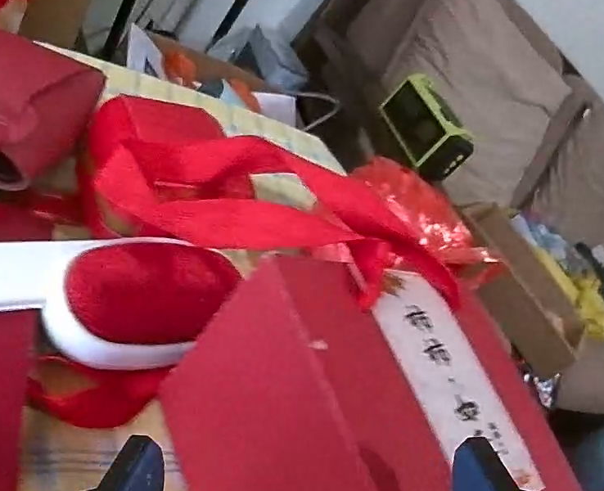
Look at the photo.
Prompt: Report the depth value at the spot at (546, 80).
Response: ~114.9 centimeters.

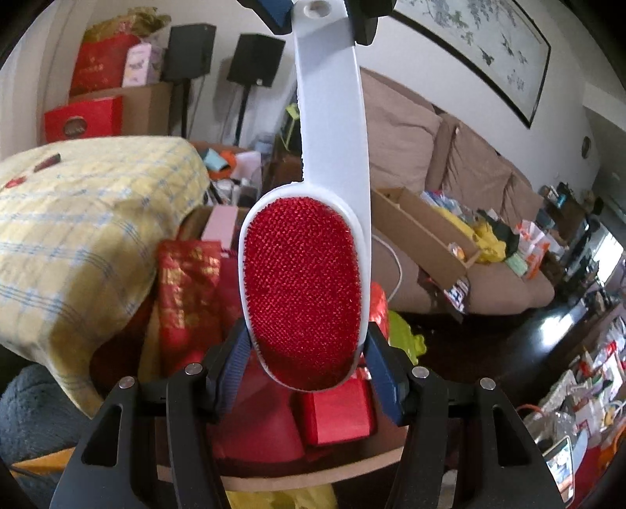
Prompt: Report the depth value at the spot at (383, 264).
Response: ~57.1 centimeters.

